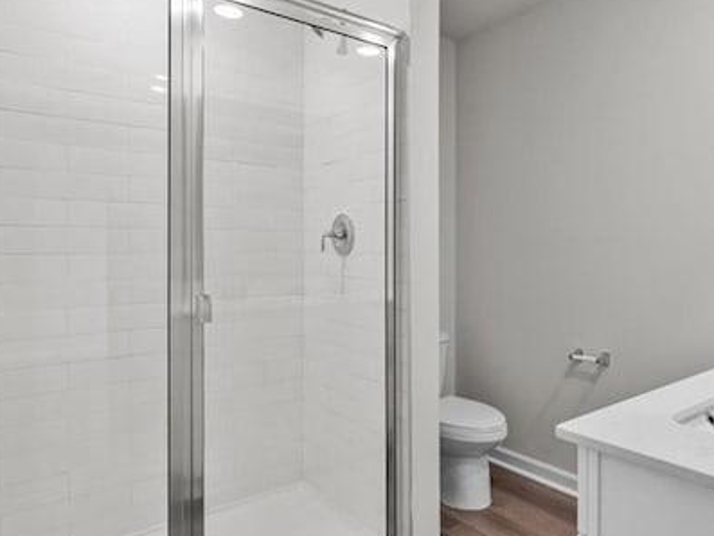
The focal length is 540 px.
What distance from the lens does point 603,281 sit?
2286 mm

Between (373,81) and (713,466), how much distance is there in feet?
5.24

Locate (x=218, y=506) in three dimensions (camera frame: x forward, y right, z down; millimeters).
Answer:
(1737, -398, 706)

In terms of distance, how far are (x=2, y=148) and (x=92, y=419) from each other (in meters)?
0.99

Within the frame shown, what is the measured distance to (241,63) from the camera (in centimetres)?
173

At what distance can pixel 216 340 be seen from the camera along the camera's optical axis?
171 cm

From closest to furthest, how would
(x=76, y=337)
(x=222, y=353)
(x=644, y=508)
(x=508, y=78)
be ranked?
(x=644, y=508), (x=222, y=353), (x=76, y=337), (x=508, y=78)

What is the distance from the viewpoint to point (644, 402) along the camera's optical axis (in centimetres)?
101

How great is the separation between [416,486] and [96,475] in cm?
116

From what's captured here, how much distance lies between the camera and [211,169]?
167 cm

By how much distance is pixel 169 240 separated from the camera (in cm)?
160

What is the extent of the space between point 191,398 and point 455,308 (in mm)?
1802

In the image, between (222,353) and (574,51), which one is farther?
(574,51)

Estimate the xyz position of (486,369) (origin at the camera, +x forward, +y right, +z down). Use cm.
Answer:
(290, 71, 55)

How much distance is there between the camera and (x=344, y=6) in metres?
2.27

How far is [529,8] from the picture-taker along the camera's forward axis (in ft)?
8.40

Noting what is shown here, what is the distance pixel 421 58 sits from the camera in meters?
1.94

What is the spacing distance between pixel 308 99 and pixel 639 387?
1753 mm

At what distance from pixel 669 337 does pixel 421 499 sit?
3.79 feet

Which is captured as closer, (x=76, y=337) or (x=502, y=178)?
(x=76, y=337)

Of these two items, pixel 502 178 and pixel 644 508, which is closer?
pixel 644 508

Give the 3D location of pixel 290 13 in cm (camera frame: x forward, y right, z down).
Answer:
(178, -21, -83)

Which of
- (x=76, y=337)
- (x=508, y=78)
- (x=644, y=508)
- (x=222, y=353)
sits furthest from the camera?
(x=508, y=78)
